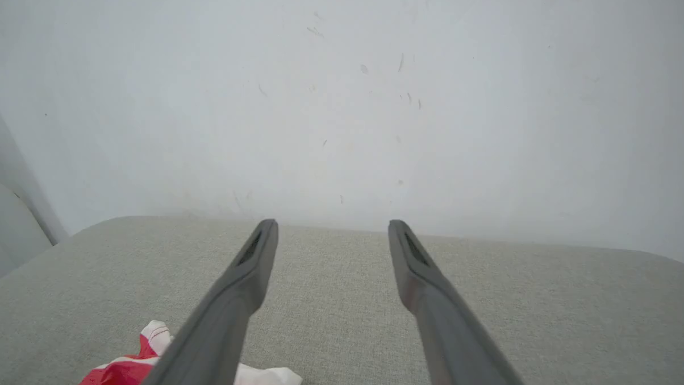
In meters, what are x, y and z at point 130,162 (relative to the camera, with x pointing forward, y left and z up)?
(0.698, 0.545, 0.078)

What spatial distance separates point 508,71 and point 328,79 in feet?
0.968

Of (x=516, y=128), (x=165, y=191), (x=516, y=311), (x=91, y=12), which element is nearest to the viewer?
(x=516, y=311)

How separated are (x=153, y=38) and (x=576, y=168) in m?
0.832

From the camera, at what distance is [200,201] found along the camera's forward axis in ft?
2.311

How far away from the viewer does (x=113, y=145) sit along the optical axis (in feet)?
2.250

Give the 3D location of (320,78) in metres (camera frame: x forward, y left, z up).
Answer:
(0.508, 0.039, 0.207)

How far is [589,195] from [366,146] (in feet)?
1.357

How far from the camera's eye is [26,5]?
1.835 feet

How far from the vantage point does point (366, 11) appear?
445mm

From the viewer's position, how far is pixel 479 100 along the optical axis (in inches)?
18.58

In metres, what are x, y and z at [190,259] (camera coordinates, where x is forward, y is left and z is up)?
(0.413, 0.228, -0.100)

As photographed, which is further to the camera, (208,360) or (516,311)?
(516,311)

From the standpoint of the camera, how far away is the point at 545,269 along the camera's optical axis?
37.8 centimetres

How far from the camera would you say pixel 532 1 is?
397 millimetres

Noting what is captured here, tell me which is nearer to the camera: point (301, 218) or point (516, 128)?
point (516, 128)

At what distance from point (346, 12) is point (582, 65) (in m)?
0.373

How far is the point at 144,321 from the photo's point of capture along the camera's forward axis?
11.97 inches

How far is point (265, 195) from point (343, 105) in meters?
0.283

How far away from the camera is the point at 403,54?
0.464 meters

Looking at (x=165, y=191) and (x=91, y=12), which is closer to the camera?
(x=91, y=12)

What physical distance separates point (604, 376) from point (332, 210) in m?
0.484

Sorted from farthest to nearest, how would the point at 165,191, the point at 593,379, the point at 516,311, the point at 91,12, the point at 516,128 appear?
the point at 165,191
the point at 91,12
the point at 516,128
the point at 516,311
the point at 593,379
